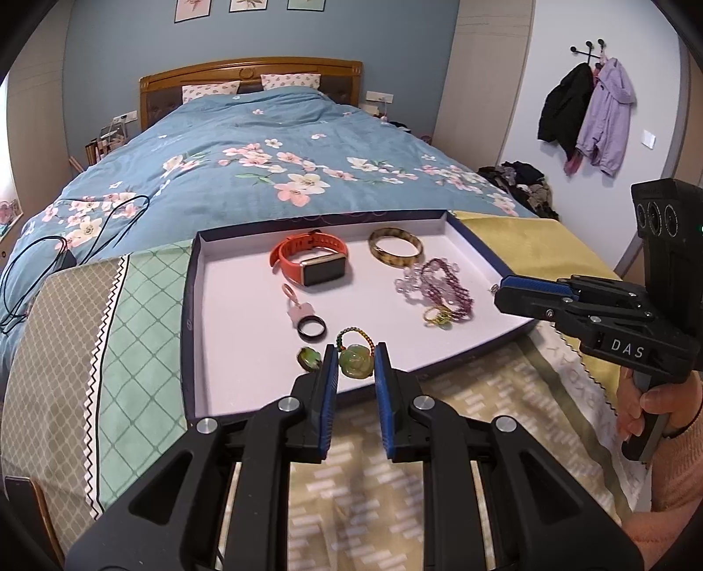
**Question:** Depth ordering question: the spot at pixel (442, 105) in front of the spot at pixel (189, 401) relative to the camera? Answer yes or no.
**Answer:** no

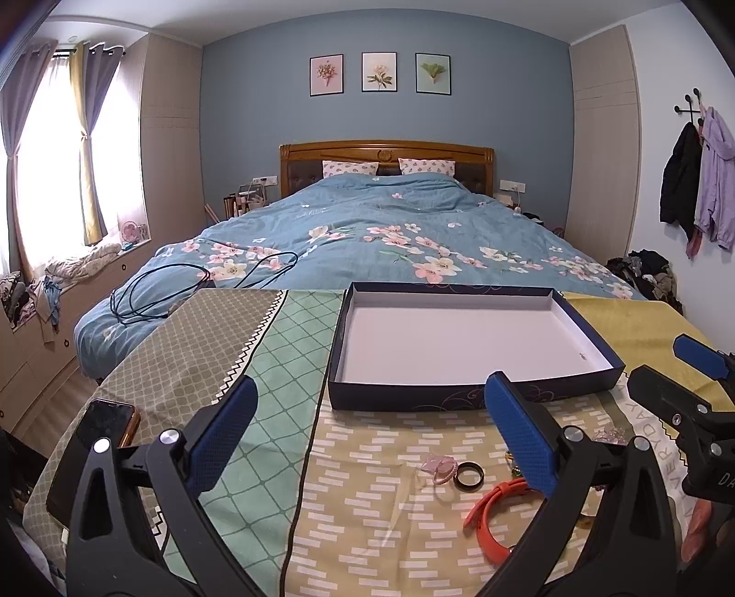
**Question:** Depth ordering question: the spot at pixel (473, 124) in front of the spot at pixel (419, 421) relative to the camera? Answer yes or no.
**Answer:** no

